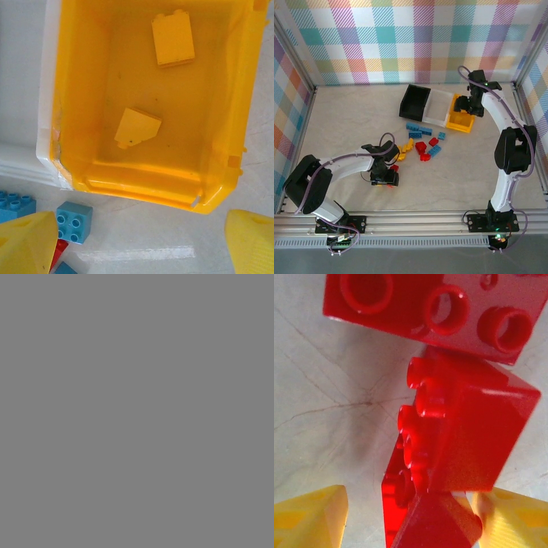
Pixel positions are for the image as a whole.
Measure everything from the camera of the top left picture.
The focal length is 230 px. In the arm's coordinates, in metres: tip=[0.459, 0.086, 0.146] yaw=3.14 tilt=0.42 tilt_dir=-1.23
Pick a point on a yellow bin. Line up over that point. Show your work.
Yellow bin: at (144, 178)
Going straight down, the gripper lands at: (158, 165)
Offset right in the picture ≈ -0.011 m
Offset up in the picture ≈ -0.006 m
Picture right, in the arm's axes = (cos(yaw), sin(yaw)) = (cos(3.14), sin(3.14)) = (-1.000, 0.002)
Picture up, in the arm's axes = (-sin(yaw), cos(yaw)) = (-0.002, -1.000)
Move = offset right × picture right + offset up × picture up = -0.011 × (-1.000, 0.002) + (-0.006) × (-0.002, -1.000) = (0.011, 0.006) m
New position = tip + move = (0.459, 0.086) + (0.011, 0.006) = (0.470, 0.092) m
Length of the move = √(0.011² + 0.006²) = 0.013 m
Lined up to begin with (within 0.02 m)? 0.013 < 0.02, so yes
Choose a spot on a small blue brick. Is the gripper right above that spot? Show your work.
Small blue brick: at (73, 221)
Going straight down, the gripper lands at: (158, 165)
Offset right in the picture ≈ -0.083 m
Offset up in the picture ≈ -0.054 m
Picture right, in the arm's axes = (cos(yaw), sin(yaw)) = (cos(3.14), sin(3.14)) = (-1.000, 0.002)
Picture up, in the arm's axes = (-sin(yaw), cos(yaw)) = (-0.002, -1.000)
Move = offset right × picture right + offset up × picture up = -0.083 × (-1.000, 0.002) + (-0.054) × (-0.002, -1.000) = (0.083, 0.054) m
New position = tip + move = (0.459, 0.086) + (0.083, 0.054) = (0.542, 0.140) m
Length of the move = √(0.083² + 0.054²) = 0.099 m
Lined up (within 0.02 m)? 0.099 ≥ 0.02, so no
